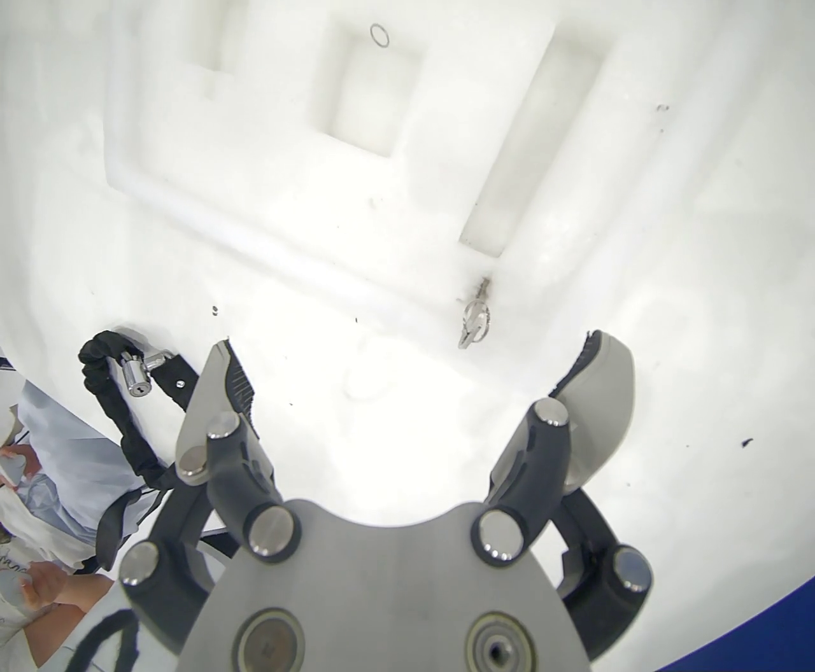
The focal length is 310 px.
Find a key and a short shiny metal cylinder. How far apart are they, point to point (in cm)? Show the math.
Key: at (475, 315), depth ≈ 16.1 cm
Short shiny metal cylinder: at (135, 375), depth ≈ 27.8 cm
Difference in the image plane ≈ 29.1 cm
Depth difference = 27.8 - 16.1 = 11.7 cm
Distance = sqrt(difference in the image plane^2 + depth difference^2) = sqrt(29.1^2 + 11.7^2) = 31.4 cm
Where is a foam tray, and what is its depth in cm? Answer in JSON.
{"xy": [446, 127], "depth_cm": 13.9}
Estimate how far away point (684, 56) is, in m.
0.099
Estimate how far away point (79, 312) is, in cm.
32.9
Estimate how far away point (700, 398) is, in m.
0.173
